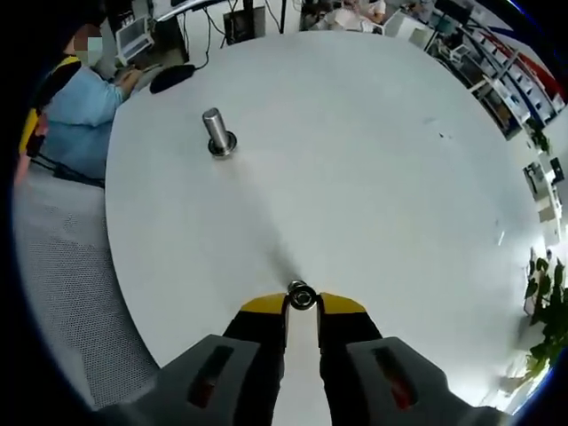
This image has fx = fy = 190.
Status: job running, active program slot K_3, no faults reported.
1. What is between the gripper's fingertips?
a small round metal part
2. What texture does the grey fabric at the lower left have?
a fine mesh or woven texture
3. How much farther into the scene does pixel (256, 78) lie than the white counter at pixel (355, 160)?
4.2 centimetres
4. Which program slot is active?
K_3
5. Which is further off, pixel (174, 266) or pixel (363, 148)?
pixel (363, 148)
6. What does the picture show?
A wrist or hand-held camera looks down on a white table with a silver bolt-like part standing on it, another small metal part at the gripper's fingertips, and a cluttered room around it.
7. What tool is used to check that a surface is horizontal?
a spirit level
